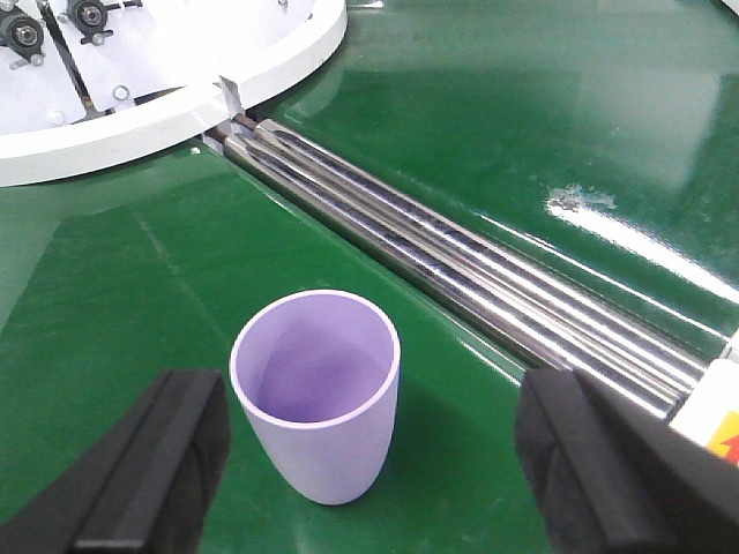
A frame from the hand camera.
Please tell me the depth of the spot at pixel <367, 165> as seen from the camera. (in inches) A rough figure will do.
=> 21 in.
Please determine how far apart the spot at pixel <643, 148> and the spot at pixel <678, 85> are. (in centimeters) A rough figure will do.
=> About 13 cm, straight-line.
